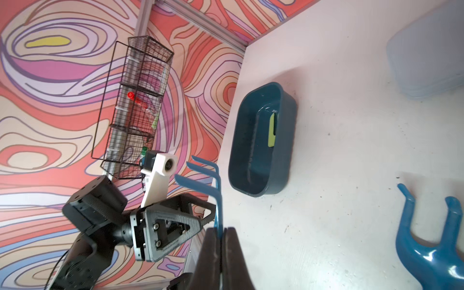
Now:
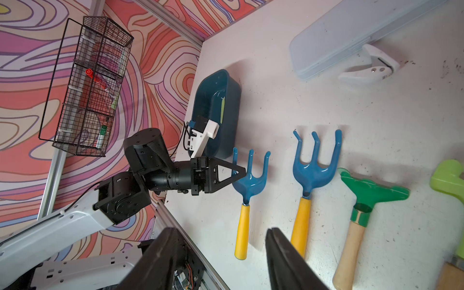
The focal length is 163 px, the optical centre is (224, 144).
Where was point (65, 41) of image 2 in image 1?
[113, 63]
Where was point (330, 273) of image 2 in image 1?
out of view
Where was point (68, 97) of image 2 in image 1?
[115, 117]
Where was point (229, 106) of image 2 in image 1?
[282, 127]
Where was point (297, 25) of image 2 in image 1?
[397, 12]
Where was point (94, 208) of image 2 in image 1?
moved
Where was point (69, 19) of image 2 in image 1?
[117, 42]
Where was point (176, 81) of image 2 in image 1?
[216, 92]
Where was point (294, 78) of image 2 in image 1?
[392, 94]
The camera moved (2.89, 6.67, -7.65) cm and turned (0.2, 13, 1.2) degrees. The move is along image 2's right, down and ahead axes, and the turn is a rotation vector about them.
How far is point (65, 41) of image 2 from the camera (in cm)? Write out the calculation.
Match in image 1: (113, 63)
Lens distortion: small, but non-square pixels can throw off triangulation
Depth by eye ≈ 49.9 cm
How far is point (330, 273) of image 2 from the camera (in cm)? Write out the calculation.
Match in image 1: out of view, so can't triangulate
Depth by eye ≈ 24.9 cm
